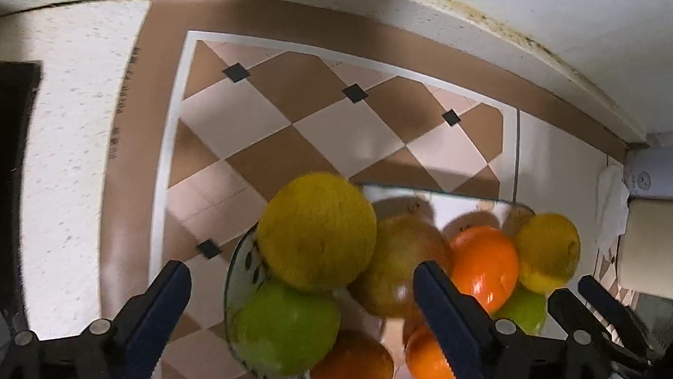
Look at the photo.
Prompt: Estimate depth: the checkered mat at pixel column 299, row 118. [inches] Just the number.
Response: 7.9

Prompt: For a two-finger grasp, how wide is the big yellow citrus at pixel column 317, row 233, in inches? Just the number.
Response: 2.1

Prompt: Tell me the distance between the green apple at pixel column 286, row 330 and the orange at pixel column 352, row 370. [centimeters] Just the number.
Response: 4.9

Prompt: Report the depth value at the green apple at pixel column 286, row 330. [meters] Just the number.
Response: 0.138

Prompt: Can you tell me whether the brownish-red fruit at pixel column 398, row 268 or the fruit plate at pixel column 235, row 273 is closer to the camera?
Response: brownish-red fruit

